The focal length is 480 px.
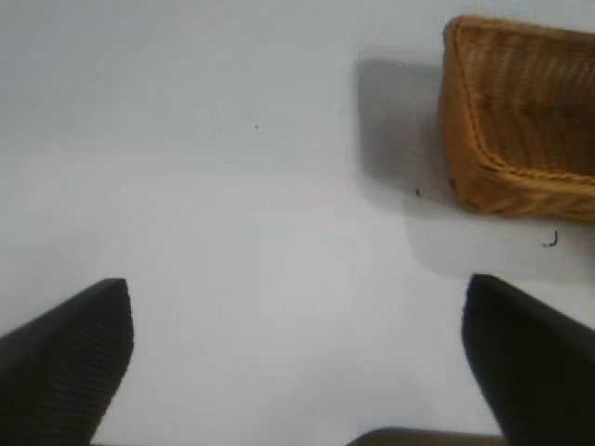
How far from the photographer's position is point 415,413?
1.152 ft

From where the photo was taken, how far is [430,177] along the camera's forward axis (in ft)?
1.548

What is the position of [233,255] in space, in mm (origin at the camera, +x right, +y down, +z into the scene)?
(-58, 37, 401)

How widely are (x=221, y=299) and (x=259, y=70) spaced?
10.41 inches

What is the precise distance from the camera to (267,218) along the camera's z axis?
1.389 ft

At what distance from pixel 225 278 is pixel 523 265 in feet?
0.861

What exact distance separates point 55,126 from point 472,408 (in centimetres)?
42.9

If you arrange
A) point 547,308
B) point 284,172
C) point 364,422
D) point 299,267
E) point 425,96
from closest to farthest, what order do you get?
point 547,308 < point 364,422 < point 299,267 < point 284,172 < point 425,96

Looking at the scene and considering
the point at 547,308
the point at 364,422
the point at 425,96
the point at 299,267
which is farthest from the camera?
the point at 425,96

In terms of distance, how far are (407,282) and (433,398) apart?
0.305ft

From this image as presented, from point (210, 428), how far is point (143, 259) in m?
0.140

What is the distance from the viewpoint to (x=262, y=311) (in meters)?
0.378

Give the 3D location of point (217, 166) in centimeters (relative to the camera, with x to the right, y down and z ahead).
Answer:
(-8.0, -4.0, 44.6)

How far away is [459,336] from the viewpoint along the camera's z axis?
0.387 metres

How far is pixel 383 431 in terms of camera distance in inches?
13.51

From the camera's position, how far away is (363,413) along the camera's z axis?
13.67 inches

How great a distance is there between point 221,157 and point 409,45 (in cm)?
27.9

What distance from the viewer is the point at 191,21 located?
0.547m

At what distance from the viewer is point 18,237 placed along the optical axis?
38.5 cm

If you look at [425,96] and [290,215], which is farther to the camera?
[425,96]

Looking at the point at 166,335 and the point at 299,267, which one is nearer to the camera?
the point at 166,335

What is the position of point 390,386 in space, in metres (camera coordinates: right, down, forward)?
(0.065, 0.132, 0.359)

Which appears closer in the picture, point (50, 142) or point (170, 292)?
point (170, 292)
